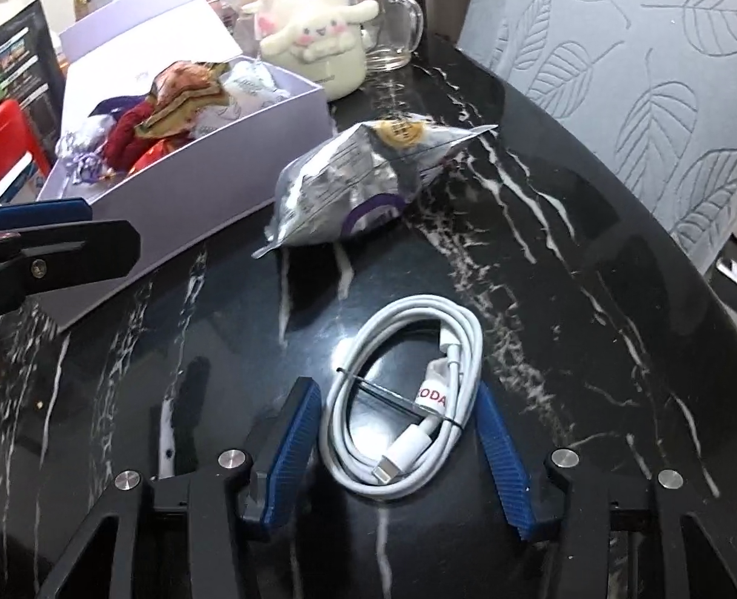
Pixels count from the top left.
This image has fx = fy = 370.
Which is the far one, the surface at (x=418, y=37) or the surface at (x=510, y=253)? Format: JSON
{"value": "surface at (x=418, y=37)"}
How much farther from the camera is the surface at (x=640, y=57) than the surface at (x=589, y=316) in mm? Format: JSON
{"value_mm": 82}
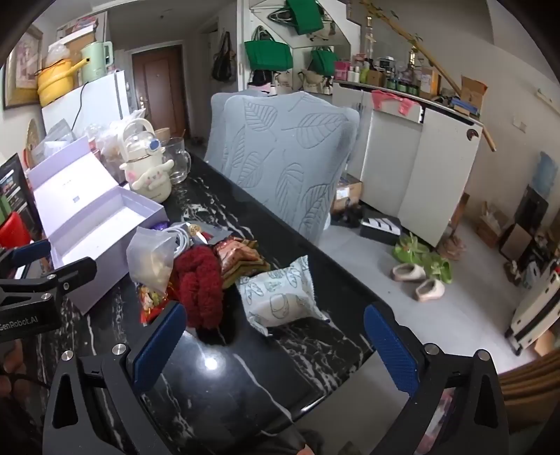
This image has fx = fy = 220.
Which is the far one, the surface at (x=162, y=107) or the surface at (x=368, y=130)? Format: JSON
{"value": "surface at (x=162, y=107)"}
How much farther from the camera is the surface at (x=365, y=90) than the surface at (x=360, y=403) in mm? Format: JSON
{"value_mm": 526}
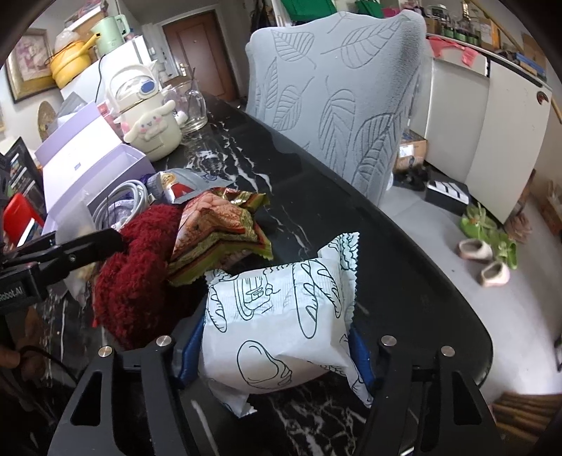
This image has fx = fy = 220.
Which is the far one, the surface at (x=157, y=198) or the surface at (x=127, y=316)? Format: JSON
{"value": "surface at (x=157, y=198)"}
How much farther from the camera is the surface at (x=306, y=398) than the surface at (x=322, y=346) in mm? Format: JSON
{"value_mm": 27}
